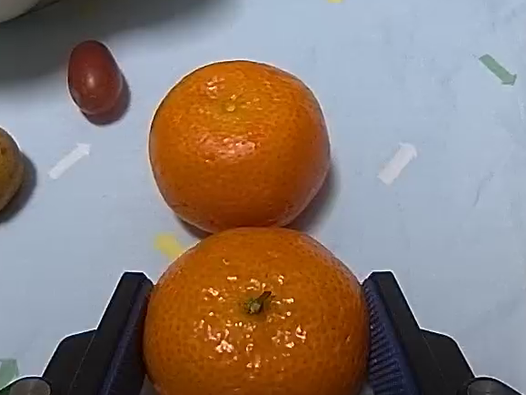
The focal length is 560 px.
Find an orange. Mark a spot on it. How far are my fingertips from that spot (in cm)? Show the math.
Where the fingertips would meet: at (259, 292), depth ≈ 12.9 cm
Orange: at (255, 335), depth ≈ 9.2 cm
Forward = object depth - fingertip depth = 9.2 - 12.9 = -3.7 cm
Right of the fingertips ≈ -0.1 cm
Down from the fingertips ≈ -0.3 cm
Straight-line distance = √(forward² + right² + down²) = √((-3.7)² + (-0.1)² + (-0.3)²) = 3.7 cm
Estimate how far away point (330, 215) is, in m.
0.144
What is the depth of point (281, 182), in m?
0.123
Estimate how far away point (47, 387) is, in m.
0.076
